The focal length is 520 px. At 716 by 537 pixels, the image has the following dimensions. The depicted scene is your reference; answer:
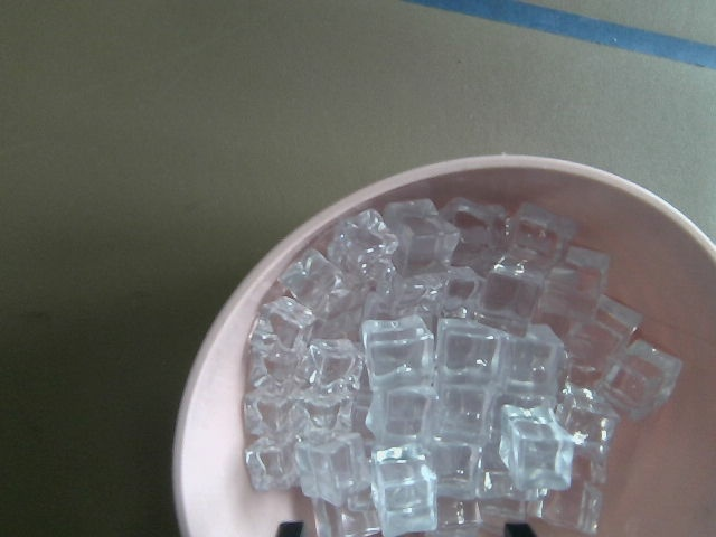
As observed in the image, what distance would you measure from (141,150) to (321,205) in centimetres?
8.5

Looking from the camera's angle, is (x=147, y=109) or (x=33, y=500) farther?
(x=33, y=500)

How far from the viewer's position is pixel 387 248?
19.7 centimetres

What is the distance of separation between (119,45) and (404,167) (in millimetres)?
137

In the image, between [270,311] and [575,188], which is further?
[270,311]

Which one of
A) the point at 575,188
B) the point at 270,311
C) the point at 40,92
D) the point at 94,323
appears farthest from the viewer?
the point at 94,323

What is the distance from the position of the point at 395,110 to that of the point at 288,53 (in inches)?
2.15

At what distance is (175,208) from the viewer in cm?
24.0

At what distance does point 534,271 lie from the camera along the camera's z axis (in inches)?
8.20

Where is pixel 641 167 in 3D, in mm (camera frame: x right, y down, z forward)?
(142, -50, 260)

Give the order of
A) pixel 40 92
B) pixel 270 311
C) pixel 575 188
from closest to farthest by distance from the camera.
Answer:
pixel 575 188, pixel 270 311, pixel 40 92

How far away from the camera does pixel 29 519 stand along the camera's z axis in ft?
0.857

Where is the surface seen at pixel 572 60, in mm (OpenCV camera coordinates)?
(101, -98, 245)

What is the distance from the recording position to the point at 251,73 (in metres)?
0.231

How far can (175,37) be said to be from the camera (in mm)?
225

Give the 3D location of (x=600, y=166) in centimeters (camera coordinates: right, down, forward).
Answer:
(12.0, -5.0, 25.7)

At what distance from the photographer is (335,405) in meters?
0.210

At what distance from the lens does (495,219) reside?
0.670 feet

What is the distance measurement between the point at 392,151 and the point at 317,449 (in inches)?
5.40

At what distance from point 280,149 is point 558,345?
0.148 meters

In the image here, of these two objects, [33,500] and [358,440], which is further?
[33,500]

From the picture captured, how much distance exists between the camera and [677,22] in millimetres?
247
